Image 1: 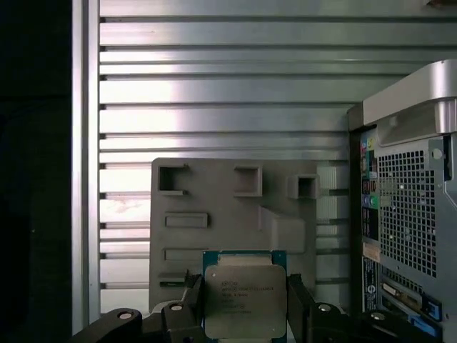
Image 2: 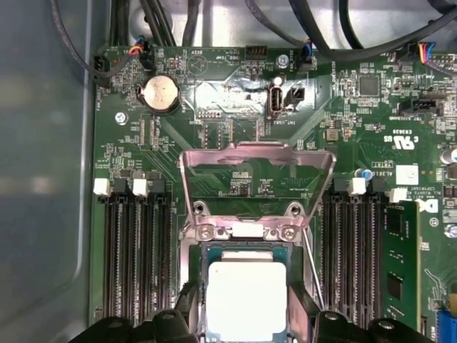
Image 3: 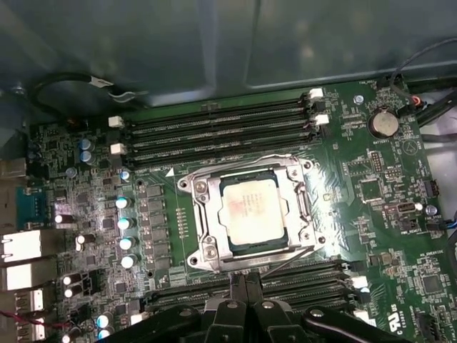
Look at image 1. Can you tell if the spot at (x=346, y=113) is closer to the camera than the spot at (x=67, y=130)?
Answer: yes
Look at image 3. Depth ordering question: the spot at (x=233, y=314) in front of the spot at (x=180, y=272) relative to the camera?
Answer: yes
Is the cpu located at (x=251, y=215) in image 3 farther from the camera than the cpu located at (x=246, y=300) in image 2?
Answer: yes
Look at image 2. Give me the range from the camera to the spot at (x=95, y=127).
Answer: 6.5 inches
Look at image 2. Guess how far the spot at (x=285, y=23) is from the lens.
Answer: 7.2 inches
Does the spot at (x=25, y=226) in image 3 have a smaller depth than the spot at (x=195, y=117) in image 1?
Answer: yes
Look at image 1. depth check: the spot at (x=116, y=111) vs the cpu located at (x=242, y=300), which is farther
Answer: the spot at (x=116, y=111)
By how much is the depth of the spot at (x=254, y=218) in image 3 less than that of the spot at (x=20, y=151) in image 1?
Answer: 38.9 inches
